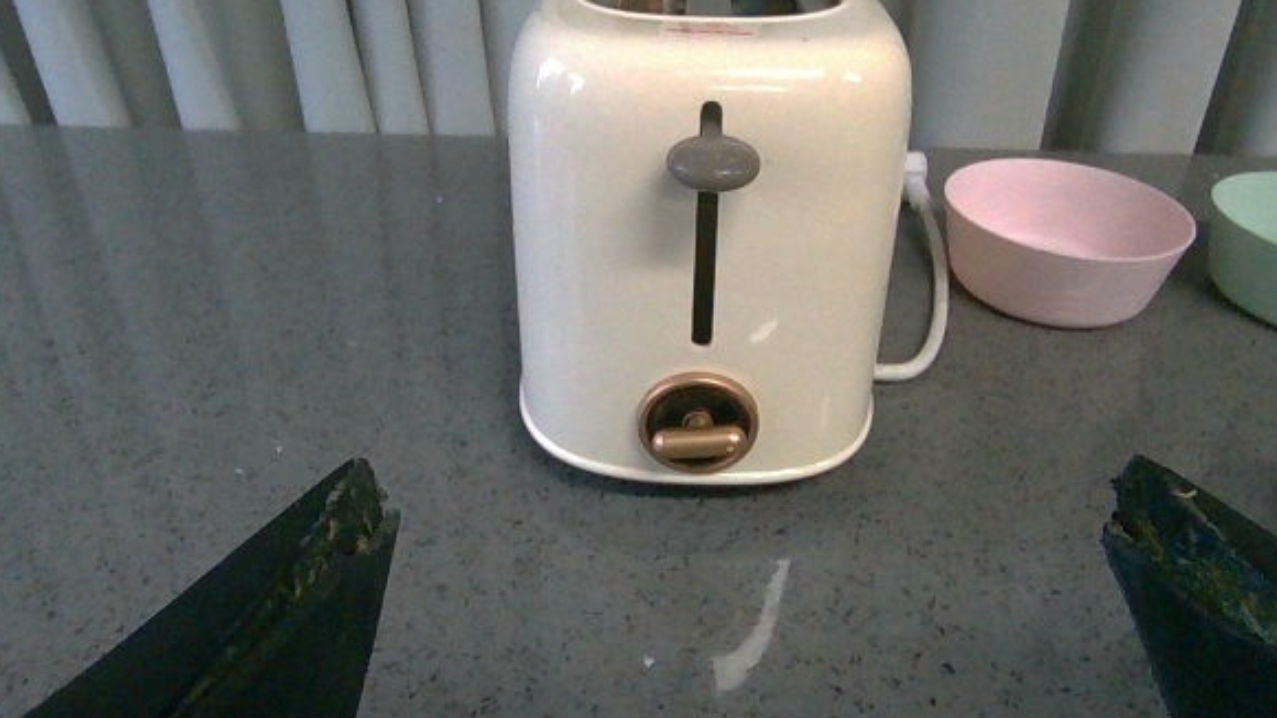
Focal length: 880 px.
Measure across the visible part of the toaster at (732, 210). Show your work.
Real size ≈ 11.9 cm
Endpoints: (514, 210), (897, 210)
Apparent size = 897 − 514 = 383 px
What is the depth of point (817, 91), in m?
0.24
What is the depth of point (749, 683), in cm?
25.1
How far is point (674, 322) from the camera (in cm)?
27.1
